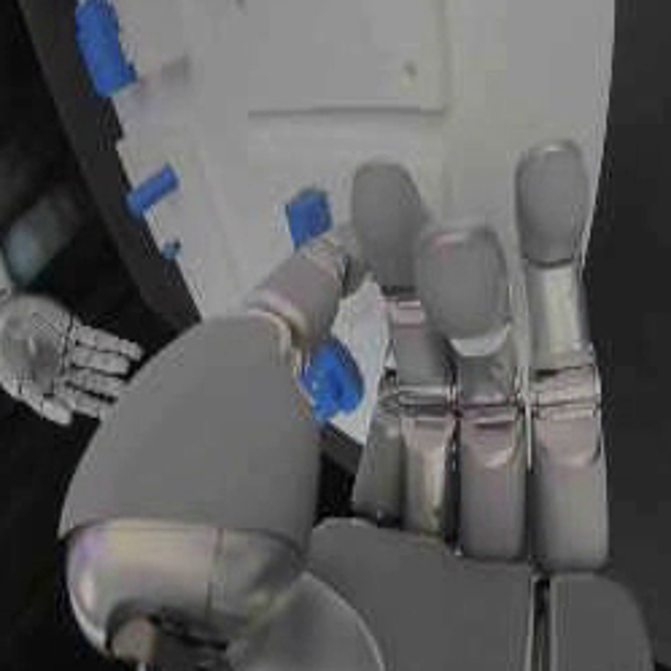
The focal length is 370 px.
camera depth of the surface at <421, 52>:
10cm
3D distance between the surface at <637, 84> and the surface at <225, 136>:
20cm
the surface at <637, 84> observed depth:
7cm
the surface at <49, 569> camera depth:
65cm
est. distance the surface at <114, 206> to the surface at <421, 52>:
55cm
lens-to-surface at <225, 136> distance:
20cm
